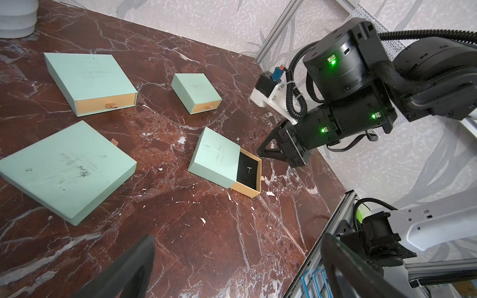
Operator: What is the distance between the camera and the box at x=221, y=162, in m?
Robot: 0.336
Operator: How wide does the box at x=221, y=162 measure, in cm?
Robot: 9.6
